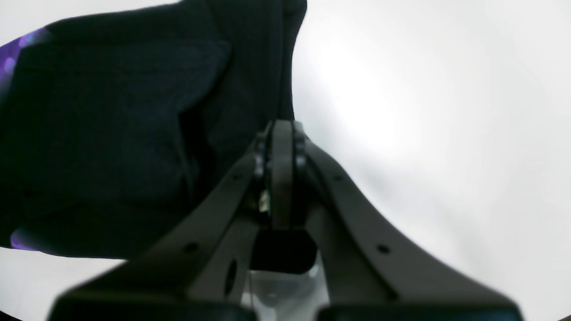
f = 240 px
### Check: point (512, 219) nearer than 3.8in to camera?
Nope.

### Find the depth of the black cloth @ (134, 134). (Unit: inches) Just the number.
6.7

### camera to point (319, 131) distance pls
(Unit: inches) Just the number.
7.4

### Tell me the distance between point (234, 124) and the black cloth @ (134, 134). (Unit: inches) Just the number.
2.8

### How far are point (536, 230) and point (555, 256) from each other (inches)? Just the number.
1.0

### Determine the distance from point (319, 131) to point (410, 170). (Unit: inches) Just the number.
2.9

